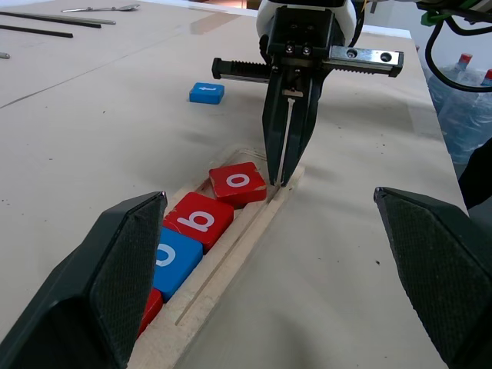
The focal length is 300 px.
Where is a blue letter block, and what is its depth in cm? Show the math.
Position in the image: (206, 92)
Opposite edges: (190, 91), (223, 95)
Size in the image = sqrt((223 - 190)^2 + (95 - 91)^2) = 33 px
Real size: about 3.2 cm
Distance = focal length * real size / size in the image = 300 * 3.2 / 33 = 29.1 cm
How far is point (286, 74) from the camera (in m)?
0.195
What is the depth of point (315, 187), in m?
0.209
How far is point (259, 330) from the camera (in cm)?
12.8
